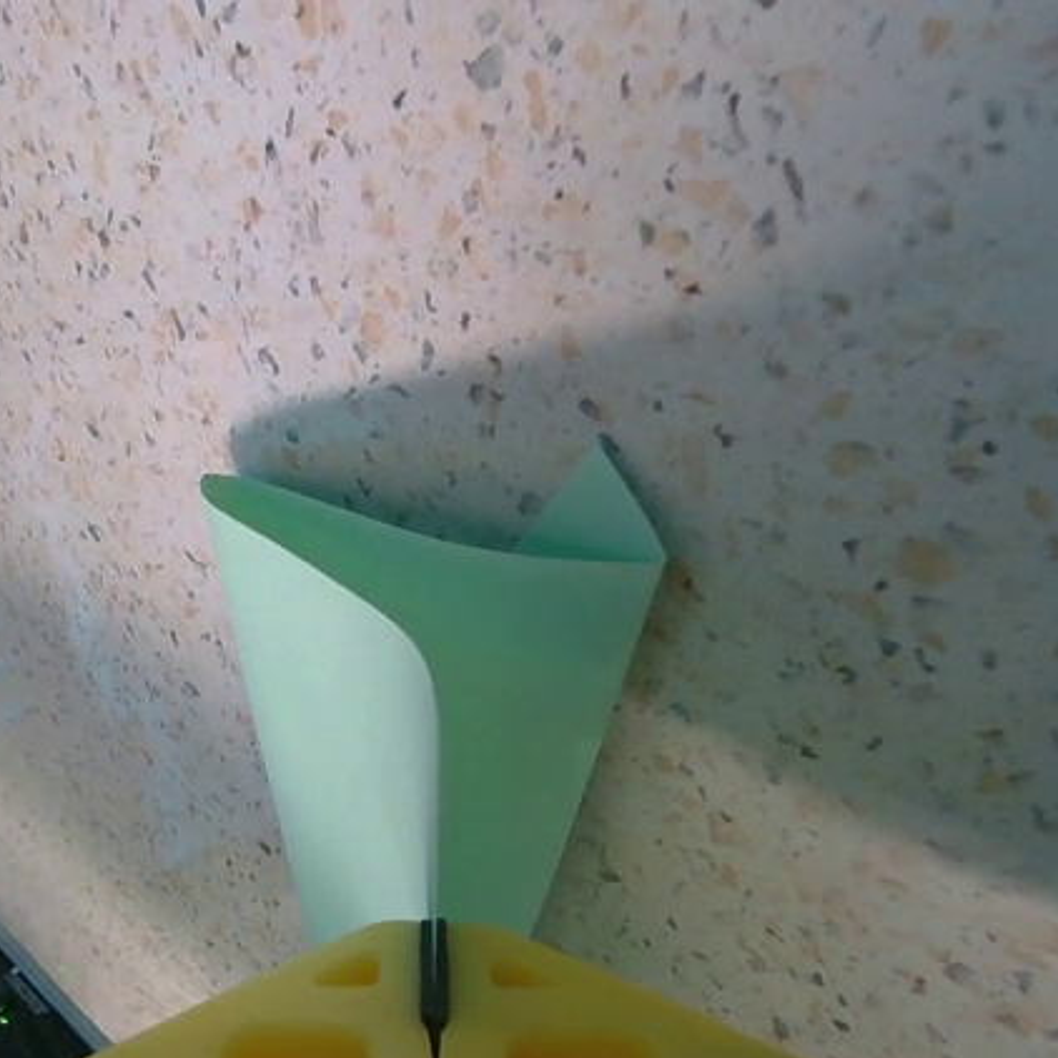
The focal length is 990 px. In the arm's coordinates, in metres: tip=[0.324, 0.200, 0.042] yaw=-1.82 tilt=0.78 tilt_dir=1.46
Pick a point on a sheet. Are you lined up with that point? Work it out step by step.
Sheet: at (482, 680)
Where the gripper would land if it went straight down: (651, 792)
Offset right in the picture ≈ -0.025 m
Offset up in the picture ≈ 0.005 m
Picture right, in the arm's axes = (cos(yaw), sin(yaw)) = (cos(-1.82), sin(-1.82)) = (-0.247, -0.969)
Picture up, in the arm's axes = (-sin(yaw), cos(yaw)) = (0.969, -0.247)
Move = offset right × picture right + offset up × picture up = -0.025 × (-0.247, -0.969) + 0.005 × (0.969, -0.247) = (0.011, 0.023) m
New position = tip + move = (0.324, 0.200) + (0.011, 0.023) = (0.335, 0.223) m
Distance to move = √(0.011² + 0.023²) = 0.025 m
Lined up (within 0.02 m)? 0.025 ≥ 0.02, so no
